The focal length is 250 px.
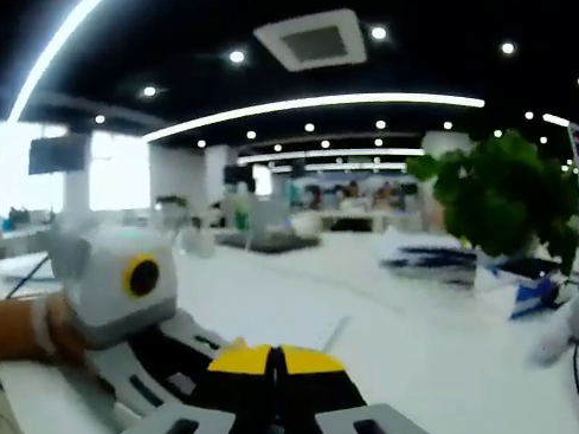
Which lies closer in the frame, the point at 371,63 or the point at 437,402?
the point at 437,402

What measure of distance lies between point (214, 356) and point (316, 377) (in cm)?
9.1

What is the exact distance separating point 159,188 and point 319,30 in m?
4.66

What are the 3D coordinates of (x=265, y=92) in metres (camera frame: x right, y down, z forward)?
(-0.371, -2.141, 3.943)

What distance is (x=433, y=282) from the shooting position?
0.41 m

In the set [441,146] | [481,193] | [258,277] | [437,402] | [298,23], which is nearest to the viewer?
[437,402]

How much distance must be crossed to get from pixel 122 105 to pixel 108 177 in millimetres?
1458

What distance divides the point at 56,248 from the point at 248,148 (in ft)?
20.28

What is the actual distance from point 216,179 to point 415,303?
6.22 meters

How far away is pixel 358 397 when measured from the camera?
0.06 meters

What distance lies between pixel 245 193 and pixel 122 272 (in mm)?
1072

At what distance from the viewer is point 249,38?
7.882 feet

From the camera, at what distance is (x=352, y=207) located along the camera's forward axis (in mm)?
3910

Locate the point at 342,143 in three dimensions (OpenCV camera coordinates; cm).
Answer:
(124.9, -170.9, 560.7)

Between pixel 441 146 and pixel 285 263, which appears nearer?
pixel 285 263

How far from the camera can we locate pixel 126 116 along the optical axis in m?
3.72

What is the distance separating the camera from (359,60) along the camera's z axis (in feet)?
8.29

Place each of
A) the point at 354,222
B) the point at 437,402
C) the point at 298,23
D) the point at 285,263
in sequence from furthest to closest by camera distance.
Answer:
the point at 354,222
the point at 298,23
the point at 285,263
the point at 437,402

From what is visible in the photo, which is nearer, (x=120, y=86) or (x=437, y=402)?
(x=437, y=402)

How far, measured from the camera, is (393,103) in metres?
4.33

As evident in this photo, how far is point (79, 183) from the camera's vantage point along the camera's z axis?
3.39 meters

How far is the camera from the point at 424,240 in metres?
0.77

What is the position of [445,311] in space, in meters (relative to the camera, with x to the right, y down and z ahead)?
(0.217, 0.125, 0.280)
